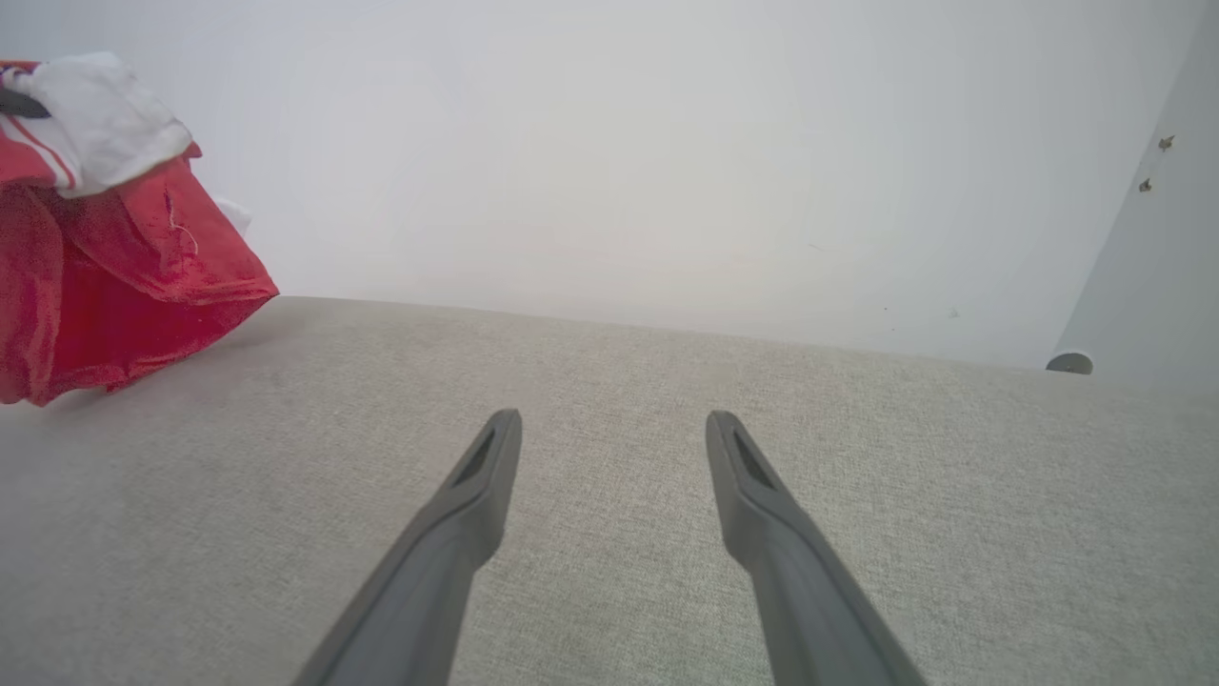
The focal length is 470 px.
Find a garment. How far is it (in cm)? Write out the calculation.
Pixel: (115, 277)
Edge pixels: (139, 80), (139, 377)
Apparent size = 377 − 80 = 297 px
True size ≈ 21.7 cm
Depth = focal length × true size / apparent size = 470 × 21.7 / 297 = 34.3 cm
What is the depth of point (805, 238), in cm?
48.2
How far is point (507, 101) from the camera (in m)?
0.50
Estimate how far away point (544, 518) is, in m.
0.21
